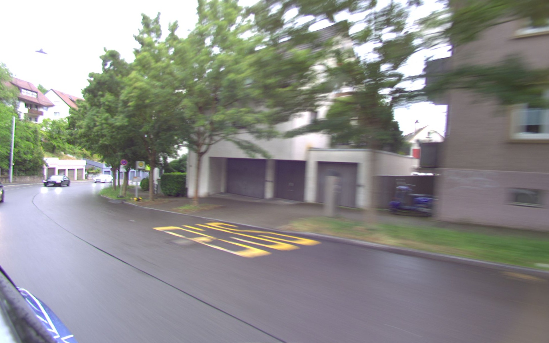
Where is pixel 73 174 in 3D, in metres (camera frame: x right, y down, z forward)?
(-41.46, 0.74, 60.10)

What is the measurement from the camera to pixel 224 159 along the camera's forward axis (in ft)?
59.1

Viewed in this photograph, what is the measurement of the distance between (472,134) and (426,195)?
2620mm

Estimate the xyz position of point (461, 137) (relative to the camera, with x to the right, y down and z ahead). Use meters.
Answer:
(6.20, -1.05, 9.23)

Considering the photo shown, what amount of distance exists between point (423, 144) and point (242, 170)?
11260mm

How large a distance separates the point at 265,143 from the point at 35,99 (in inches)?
2731

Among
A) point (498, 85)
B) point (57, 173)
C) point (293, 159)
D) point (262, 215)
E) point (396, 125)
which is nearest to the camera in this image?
point (498, 85)

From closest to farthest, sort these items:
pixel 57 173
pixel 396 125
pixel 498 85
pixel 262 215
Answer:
pixel 498 85 < pixel 396 125 < pixel 262 215 < pixel 57 173

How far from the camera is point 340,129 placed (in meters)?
9.31

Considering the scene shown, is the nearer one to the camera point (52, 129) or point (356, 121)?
point (356, 121)

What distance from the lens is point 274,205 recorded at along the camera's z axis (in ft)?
48.9

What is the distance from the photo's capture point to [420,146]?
36.2ft

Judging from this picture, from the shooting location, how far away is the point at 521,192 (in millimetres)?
8619

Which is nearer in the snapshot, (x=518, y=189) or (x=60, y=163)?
(x=518, y=189)

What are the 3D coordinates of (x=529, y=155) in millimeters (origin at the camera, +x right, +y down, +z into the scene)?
(7484, -412, 8225)

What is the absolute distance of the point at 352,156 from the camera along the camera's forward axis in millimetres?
13322

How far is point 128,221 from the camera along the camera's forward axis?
1049 cm

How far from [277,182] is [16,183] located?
4143 centimetres

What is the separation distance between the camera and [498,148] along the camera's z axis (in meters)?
8.67

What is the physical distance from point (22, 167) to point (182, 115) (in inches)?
1612

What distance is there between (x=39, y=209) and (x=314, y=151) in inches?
548

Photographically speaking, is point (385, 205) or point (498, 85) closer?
point (498, 85)

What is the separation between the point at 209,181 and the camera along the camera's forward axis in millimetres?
19476
